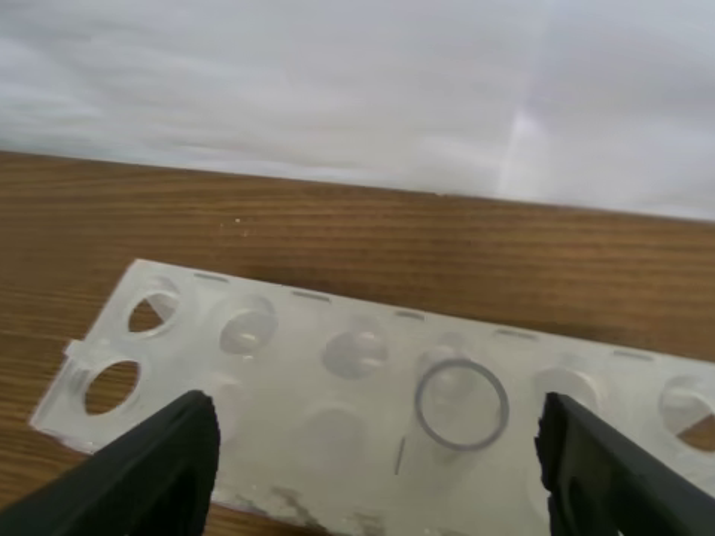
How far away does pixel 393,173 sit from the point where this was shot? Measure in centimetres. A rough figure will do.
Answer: 29
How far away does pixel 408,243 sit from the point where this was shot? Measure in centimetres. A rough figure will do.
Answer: 27
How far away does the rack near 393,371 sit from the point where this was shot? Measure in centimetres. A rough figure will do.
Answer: 13
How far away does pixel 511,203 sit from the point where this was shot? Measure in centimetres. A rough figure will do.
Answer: 28
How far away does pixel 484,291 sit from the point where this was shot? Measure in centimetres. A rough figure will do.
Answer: 25
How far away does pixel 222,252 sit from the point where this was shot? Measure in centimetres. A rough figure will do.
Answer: 28
